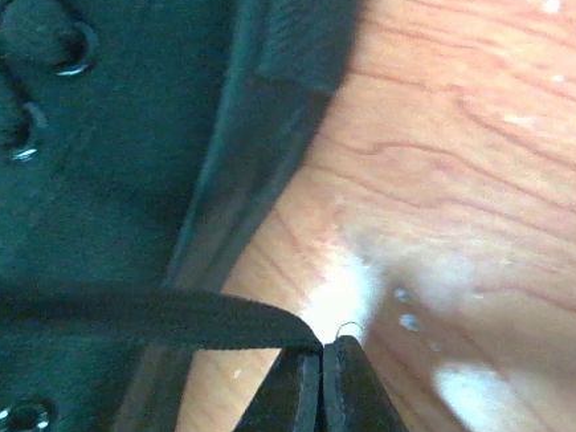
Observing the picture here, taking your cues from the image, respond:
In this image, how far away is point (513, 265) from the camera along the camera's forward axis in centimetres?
8.7

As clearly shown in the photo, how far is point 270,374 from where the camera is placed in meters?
0.076

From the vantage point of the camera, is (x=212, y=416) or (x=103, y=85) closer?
(x=103, y=85)

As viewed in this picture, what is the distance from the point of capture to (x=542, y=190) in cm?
8.4

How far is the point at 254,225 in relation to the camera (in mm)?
118

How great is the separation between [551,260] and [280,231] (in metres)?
0.056

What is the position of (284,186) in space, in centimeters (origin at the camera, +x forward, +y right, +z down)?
(11.4, -0.1, -0.7)

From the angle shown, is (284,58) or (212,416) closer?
(284,58)

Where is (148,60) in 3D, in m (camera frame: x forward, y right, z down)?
(0.085, -0.023, -0.026)

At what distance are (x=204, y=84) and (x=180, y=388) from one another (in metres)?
0.077

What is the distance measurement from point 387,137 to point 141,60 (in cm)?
4.8

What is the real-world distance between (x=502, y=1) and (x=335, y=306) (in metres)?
0.066

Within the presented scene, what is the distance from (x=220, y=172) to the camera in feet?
0.311

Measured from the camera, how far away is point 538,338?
84mm

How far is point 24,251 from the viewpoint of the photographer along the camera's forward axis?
0.292ft

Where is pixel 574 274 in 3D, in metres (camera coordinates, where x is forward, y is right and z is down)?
(0.081, 0.046, 0.009)

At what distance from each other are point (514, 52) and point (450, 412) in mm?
65

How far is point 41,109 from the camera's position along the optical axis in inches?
3.42

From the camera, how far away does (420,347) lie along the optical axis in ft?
0.316

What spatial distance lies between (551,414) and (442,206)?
1.50 inches
